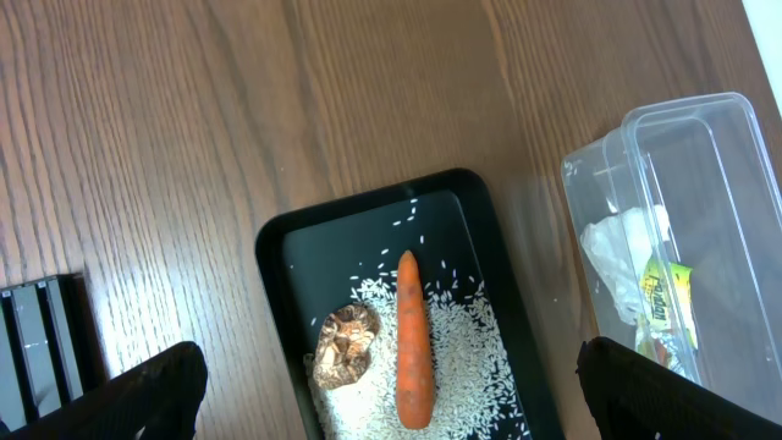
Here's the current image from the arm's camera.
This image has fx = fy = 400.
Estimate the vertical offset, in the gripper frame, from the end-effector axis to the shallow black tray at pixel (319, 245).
8.8 cm down
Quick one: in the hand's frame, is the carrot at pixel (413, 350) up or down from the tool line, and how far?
15.5 cm down
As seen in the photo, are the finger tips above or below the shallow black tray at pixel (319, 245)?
below
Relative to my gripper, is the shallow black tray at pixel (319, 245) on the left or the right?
left
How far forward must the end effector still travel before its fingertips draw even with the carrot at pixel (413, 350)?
approximately 16.3 cm
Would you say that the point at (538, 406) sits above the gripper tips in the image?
no
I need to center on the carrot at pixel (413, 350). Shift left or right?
right
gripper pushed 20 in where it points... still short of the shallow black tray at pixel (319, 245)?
no
